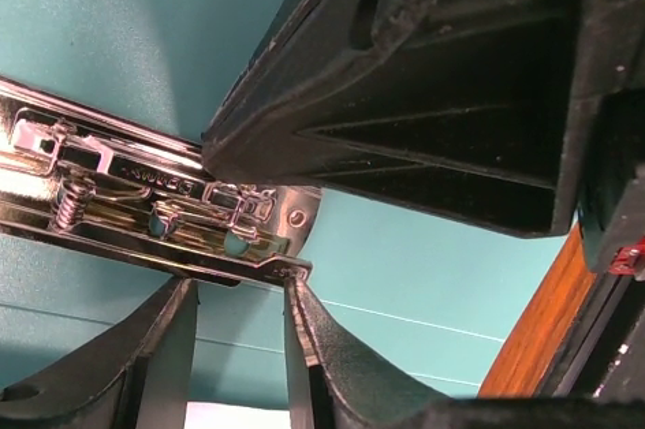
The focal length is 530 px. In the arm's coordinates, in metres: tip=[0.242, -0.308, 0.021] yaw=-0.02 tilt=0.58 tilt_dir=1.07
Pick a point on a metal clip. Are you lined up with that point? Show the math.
Metal clip: at (23, 161)
Where the gripper would land: (231, 273)
Gap right in the picture: about -0.051 m
Gap up in the picture: about 0.037 m
Picture right, in the arm's axes = (cos(yaw), sin(yaw)) = (cos(-0.02), sin(-0.02)) = (1.000, -0.020)
Picture up, in the arm's axes = (-sin(yaw), cos(yaw)) = (0.020, 1.000)
Move = gap right * picture right + gap up * picture up = -0.051 * (1.000, -0.020) + 0.037 * (0.020, 1.000) = (-0.050, 0.038) m
New position = tip + move = (0.242, -0.308) + (-0.050, 0.038) = (0.192, -0.270) m
Distance to move = sqrt((-0.050)^2 + 0.038^2) = 0.063 m
Lined up (within 0.02 m)? 0.063 >= 0.02, so no
